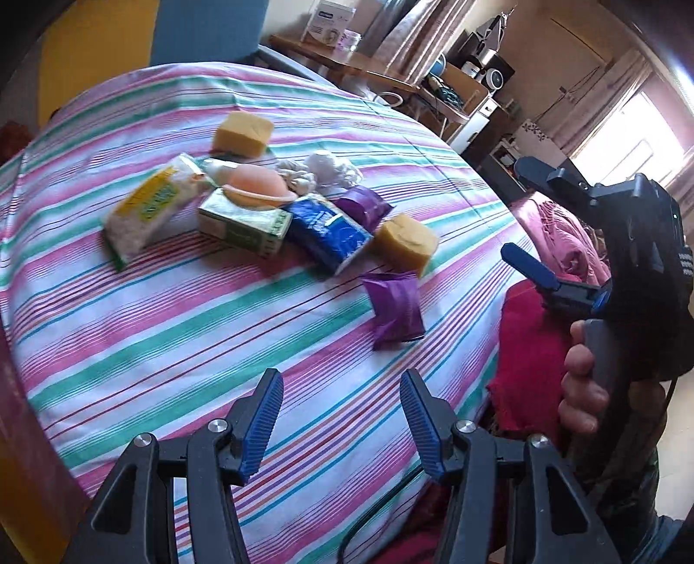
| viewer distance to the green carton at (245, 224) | 18.5 centimetres |
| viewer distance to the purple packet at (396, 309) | 19.9 centimetres |
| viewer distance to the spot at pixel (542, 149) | 173.4 centimetres |
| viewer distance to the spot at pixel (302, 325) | 19.9 centimetres |
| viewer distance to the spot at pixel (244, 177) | 20.0 centimetres |
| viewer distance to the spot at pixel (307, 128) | 34.2 centimetres |
